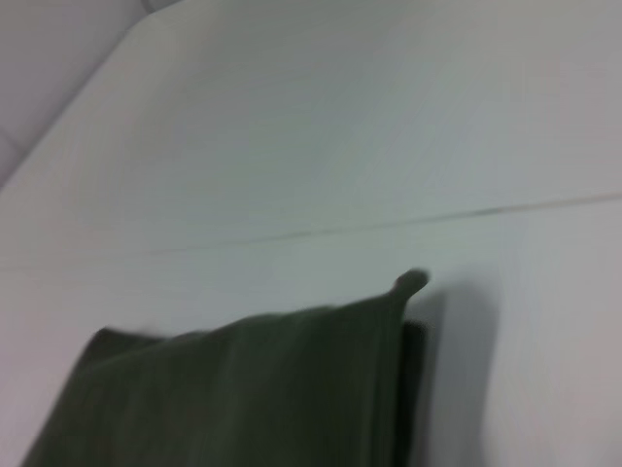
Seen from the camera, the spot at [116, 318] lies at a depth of 18.5 inches.
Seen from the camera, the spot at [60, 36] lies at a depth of 37.6 inches.
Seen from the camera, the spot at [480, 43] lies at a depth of 19.0 inches.
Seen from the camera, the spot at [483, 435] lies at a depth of 10.2 inches.
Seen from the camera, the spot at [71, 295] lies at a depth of 21.1 inches.
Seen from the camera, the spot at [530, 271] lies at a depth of 12.1 inches.
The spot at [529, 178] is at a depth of 13.9 inches.
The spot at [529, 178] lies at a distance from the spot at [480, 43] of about 7.0 inches.
